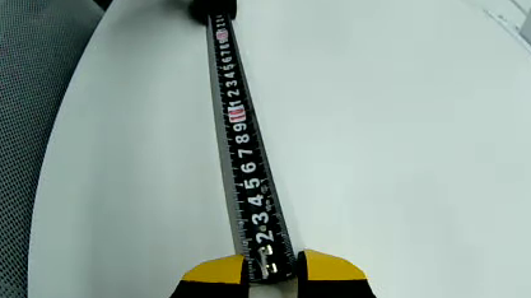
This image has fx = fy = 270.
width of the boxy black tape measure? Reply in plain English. My estimate is 2.5 cm.
